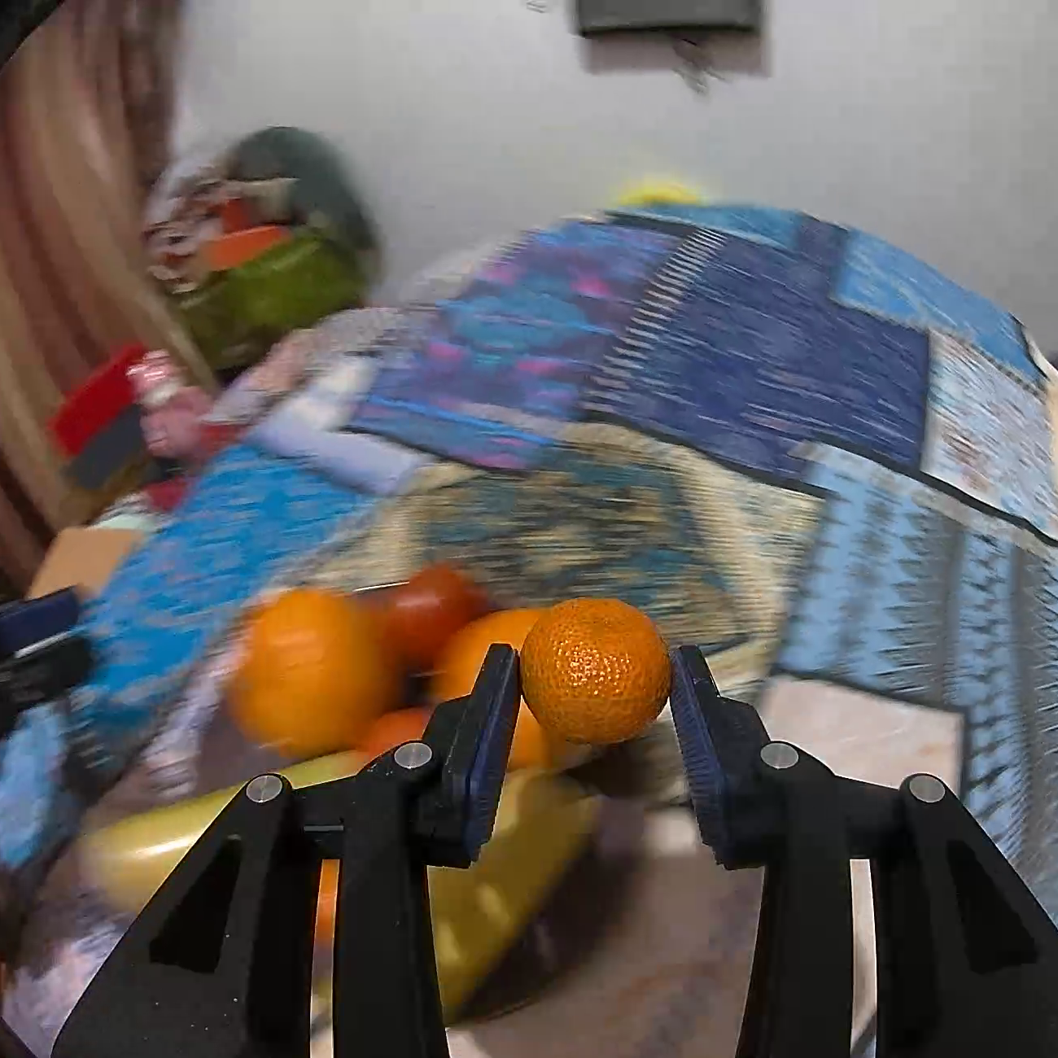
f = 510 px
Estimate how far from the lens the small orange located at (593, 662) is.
10 cm
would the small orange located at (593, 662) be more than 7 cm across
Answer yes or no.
no
